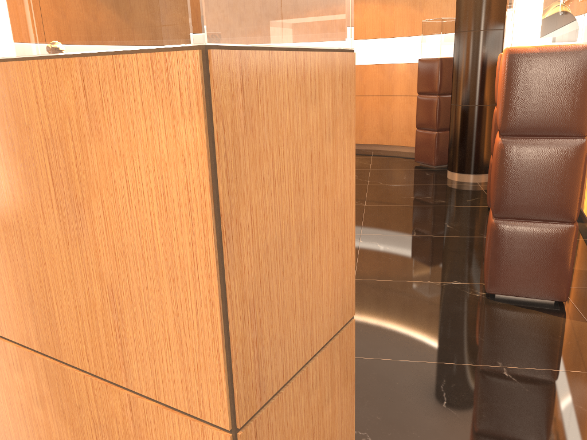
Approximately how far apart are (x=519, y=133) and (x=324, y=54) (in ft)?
7.90

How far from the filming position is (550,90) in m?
2.73

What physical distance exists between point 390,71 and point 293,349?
8214 mm

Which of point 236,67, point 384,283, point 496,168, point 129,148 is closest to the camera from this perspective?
point 236,67

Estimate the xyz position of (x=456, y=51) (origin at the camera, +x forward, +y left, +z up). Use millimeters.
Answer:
(6072, -1948, 2016)

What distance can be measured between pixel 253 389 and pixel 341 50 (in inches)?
22.1

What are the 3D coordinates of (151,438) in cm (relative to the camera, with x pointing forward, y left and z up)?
(82, 23, -35)

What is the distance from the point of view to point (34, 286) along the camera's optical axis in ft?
2.90

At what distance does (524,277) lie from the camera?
10.0 ft

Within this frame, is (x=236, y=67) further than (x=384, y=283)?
No

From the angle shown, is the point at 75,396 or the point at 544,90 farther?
the point at 544,90

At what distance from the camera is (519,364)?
2.48 metres

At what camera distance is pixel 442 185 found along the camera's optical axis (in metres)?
6.17

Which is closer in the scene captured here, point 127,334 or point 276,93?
point 276,93

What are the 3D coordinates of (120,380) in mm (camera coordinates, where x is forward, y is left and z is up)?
(822, 281, -260)

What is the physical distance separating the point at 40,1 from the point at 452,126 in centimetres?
616

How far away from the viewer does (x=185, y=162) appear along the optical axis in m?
0.62

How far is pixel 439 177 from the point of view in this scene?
661 centimetres

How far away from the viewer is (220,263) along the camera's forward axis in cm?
64

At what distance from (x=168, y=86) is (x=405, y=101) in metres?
8.24

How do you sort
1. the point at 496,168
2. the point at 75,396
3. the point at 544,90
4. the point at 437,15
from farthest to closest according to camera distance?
1. the point at 437,15
2. the point at 496,168
3. the point at 544,90
4. the point at 75,396

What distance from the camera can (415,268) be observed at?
3.70m

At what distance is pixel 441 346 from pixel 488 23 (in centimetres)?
446
